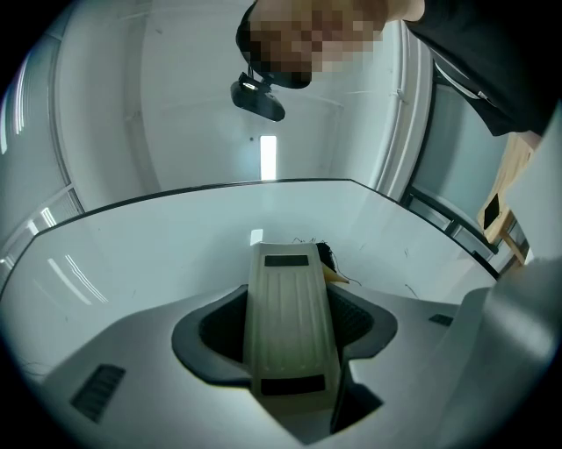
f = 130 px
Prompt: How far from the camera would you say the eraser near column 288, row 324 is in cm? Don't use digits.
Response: Eight centimetres

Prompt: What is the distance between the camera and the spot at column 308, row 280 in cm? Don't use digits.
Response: Ten centimetres

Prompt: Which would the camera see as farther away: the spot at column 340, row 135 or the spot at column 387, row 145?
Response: The spot at column 340, row 135

